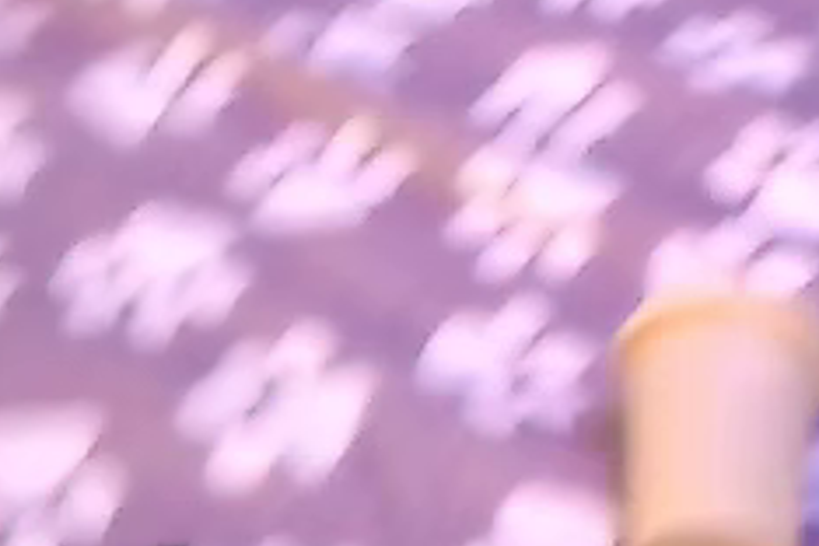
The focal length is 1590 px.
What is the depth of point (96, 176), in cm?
31.7
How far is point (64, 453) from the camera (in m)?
0.266
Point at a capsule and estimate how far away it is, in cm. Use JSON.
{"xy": [715, 439], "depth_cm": 24.3}
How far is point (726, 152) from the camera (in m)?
0.332
